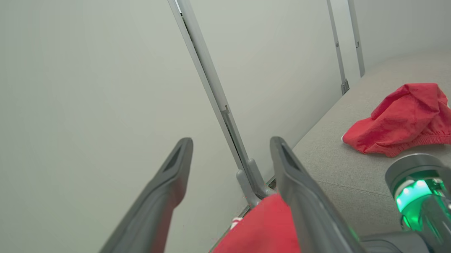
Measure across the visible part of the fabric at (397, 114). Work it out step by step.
Real size ≈ 12.0 cm
Endpoints: (393, 92), (405, 149)
Size in pixels = √((405 − 393)² + (149 − 92)²) = 58 px
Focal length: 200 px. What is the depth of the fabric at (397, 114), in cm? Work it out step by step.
Distance = focal length × real size / size in pixels = 200 × 12.0 / 58 = 41.4 cm
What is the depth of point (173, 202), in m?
0.08
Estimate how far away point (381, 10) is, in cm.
110.7
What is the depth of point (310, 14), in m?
1.17
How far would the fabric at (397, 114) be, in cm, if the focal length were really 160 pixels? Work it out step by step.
Distance = focal length × real size / size in pixels = 160 × 12.0 / 58 = 33.1 cm
